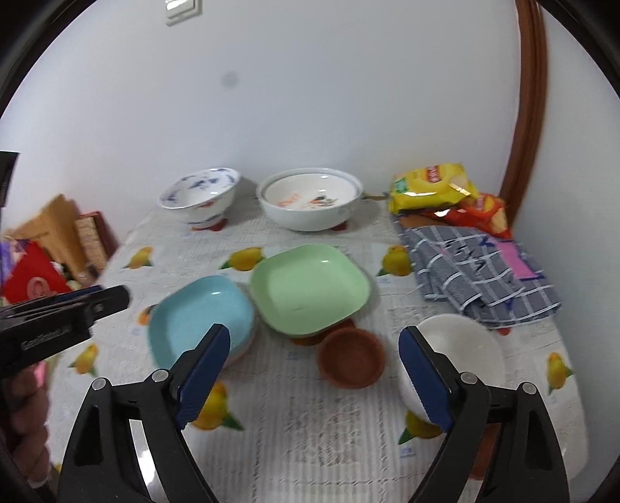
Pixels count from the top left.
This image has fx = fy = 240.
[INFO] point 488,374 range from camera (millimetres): 183
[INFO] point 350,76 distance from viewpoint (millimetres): 369
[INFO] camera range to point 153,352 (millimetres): 230
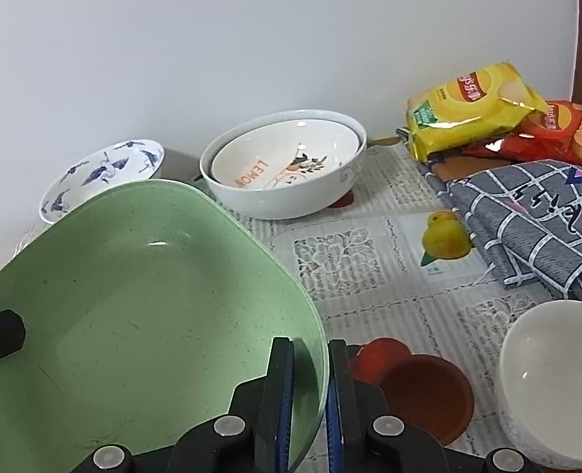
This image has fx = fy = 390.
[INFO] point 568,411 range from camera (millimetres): 213
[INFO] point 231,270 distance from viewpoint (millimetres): 148
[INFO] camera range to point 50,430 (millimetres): 123
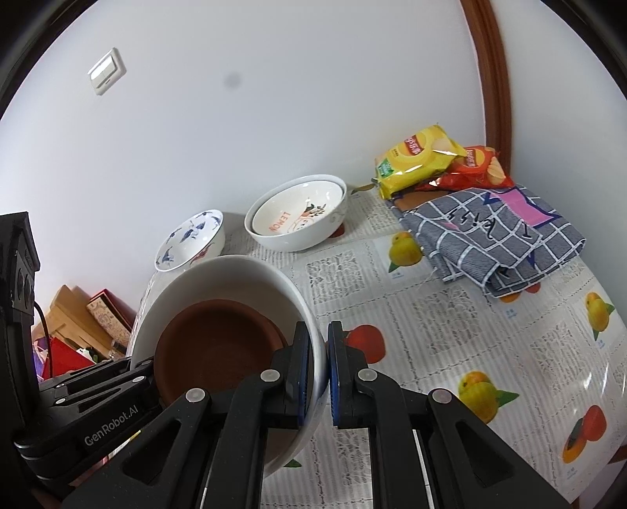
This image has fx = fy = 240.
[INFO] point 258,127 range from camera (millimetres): 413
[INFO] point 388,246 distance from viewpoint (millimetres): 362
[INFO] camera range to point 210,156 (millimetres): 433
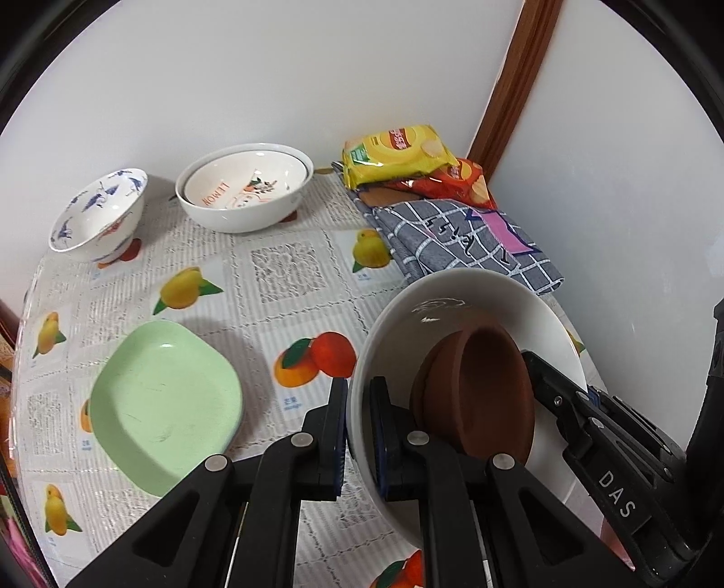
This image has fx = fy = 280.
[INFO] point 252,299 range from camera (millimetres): 294
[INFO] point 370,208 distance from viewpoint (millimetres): 408
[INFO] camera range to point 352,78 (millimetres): 343
